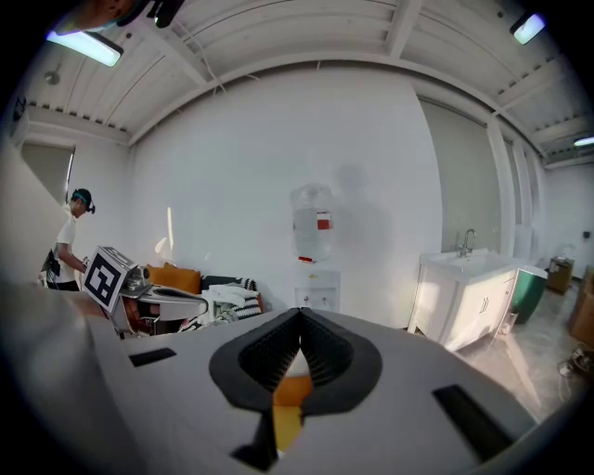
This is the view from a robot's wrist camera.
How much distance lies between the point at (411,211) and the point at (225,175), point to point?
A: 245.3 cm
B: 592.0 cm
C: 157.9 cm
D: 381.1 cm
C: 157.9 cm

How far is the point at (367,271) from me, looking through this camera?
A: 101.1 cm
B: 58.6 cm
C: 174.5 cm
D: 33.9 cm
A: 101.1 cm

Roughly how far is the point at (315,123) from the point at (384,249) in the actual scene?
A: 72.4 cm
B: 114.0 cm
B: 114.0 cm

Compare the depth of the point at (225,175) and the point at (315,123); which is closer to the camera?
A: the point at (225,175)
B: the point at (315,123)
B: the point at (315,123)

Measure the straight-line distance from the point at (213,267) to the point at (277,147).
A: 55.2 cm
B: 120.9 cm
B: 120.9 cm

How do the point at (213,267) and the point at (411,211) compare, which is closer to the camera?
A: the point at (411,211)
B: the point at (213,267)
A: the point at (411,211)

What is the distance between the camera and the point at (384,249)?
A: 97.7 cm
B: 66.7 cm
A: 97.7 cm

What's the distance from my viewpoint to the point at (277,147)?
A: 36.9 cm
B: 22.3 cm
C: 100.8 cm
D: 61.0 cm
C: 100.8 cm

